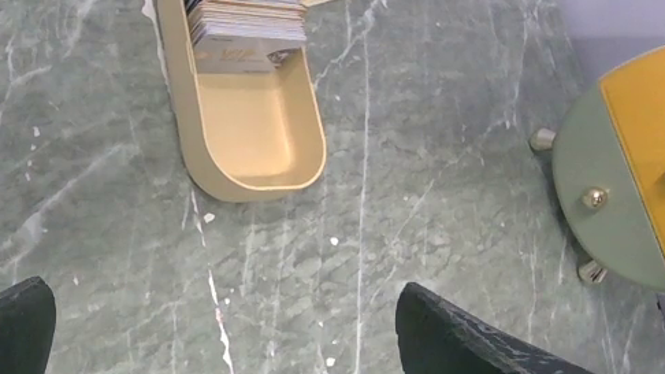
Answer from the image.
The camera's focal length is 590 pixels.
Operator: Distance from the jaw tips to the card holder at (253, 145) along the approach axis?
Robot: 9.8 in.
